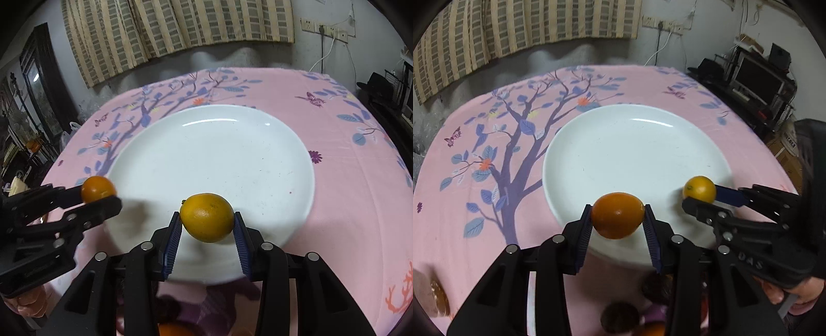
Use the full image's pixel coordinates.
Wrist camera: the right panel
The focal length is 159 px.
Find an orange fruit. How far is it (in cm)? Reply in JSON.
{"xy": [617, 215], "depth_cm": 10.4}
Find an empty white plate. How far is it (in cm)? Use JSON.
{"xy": [632, 155], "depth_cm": 23.2}
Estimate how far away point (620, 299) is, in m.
0.12
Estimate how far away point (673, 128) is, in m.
0.27
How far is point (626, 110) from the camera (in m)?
0.27
